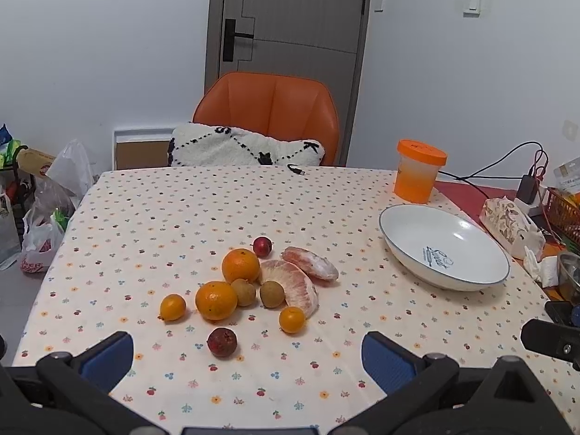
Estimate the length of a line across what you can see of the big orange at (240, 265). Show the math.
True size ≈ 4.1 cm
Edges: (221, 266), (260, 264)
Size in the image = sqrt((260 - 221)^2 + (266 - 264)^2) = 39 px
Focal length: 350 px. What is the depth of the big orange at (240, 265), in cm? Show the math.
Depth = focal length * true size / size in the image = 350 * 4.1 / 39 = 36.8 cm
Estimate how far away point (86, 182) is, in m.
1.522
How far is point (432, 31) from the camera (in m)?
1.119
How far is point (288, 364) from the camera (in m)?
0.291
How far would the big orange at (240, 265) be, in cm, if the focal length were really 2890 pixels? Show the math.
Depth = focal length * true size / size in the image = 2890 * 4.1 / 39 = 303.8 cm
